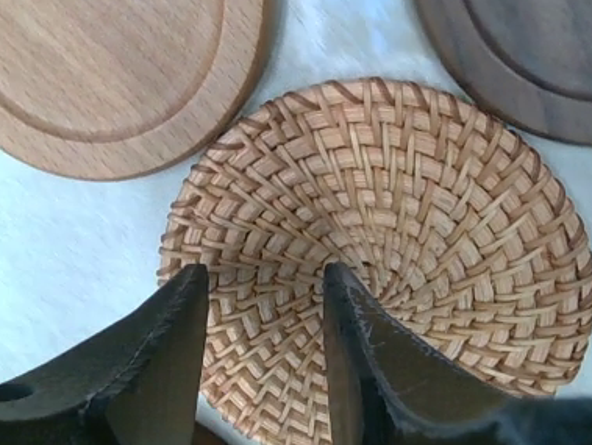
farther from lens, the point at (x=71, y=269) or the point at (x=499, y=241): point at (x=71, y=269)
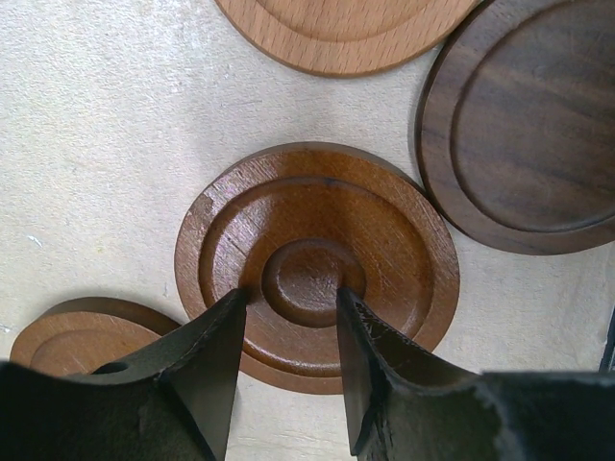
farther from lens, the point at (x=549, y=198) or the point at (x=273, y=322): point at (x=273, y=322)
